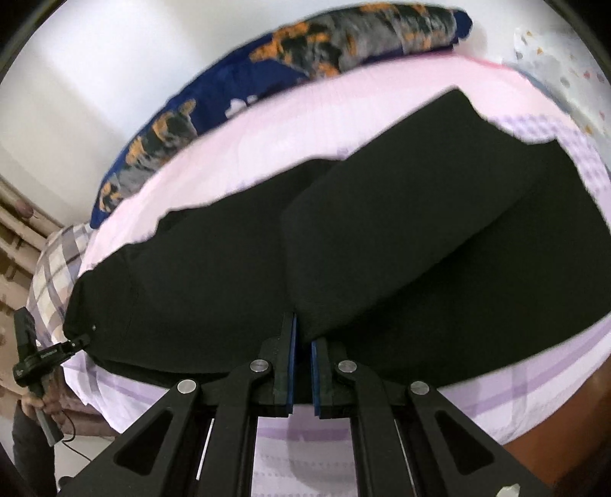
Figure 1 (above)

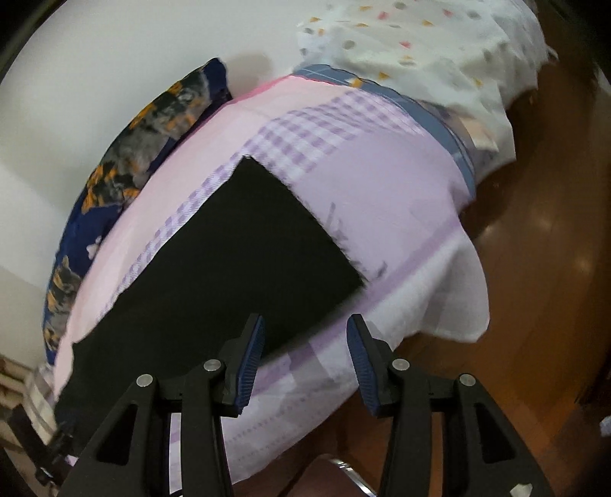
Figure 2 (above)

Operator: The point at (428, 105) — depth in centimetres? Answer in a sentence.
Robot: The scene depth at the point at (428, 105) is 27.5 cm.
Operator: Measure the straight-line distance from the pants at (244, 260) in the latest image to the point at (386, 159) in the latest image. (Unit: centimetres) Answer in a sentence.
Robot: The straight-line distance between the pants at (244, 260) in the latest image and the point at (386, 159) in the latest image is 15.5 cm.
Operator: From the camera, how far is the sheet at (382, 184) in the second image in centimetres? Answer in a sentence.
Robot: The distance between the camera and the sheet at (382, 184) in the second image comes out to 17.7 cm.
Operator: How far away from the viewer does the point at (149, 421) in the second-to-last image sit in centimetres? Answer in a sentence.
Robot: The distance between the camera and the point at (149, 421) in the second-to-last image comes out to 4.6 cm.
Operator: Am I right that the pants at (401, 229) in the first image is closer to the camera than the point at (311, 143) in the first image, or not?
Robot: Yep
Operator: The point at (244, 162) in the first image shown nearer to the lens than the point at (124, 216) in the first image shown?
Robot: Yep
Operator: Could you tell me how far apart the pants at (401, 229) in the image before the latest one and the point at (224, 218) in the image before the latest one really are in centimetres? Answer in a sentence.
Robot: The distance separating the pants at (401, 229) in the image before the latest one and the point at (224, 218) in the image before the latest one is roughly 16.8 cm.
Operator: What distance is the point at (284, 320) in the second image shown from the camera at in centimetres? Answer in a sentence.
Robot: Measured from the camera, the point at (284, 320) in the second image shown is 16.2 cm away.
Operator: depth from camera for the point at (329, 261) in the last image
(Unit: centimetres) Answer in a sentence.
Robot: The point at (329, 261) in the last image lies at roughly 16.7 cm from the camera.
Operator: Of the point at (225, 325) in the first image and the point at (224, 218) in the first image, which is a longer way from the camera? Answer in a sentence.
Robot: Comparing how far the point at (225, 325) in the first image and the point at (224, 218) in the first image are from the camera, the farther is the point at (224, 218) in the first image.
